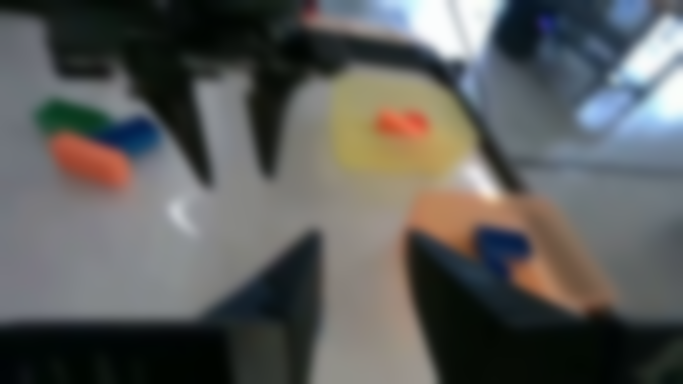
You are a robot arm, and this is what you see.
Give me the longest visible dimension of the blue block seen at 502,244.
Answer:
6.3 cm
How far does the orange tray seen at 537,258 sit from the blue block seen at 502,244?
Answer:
5.9 cm
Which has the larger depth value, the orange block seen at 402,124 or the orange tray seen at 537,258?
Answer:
the orange block
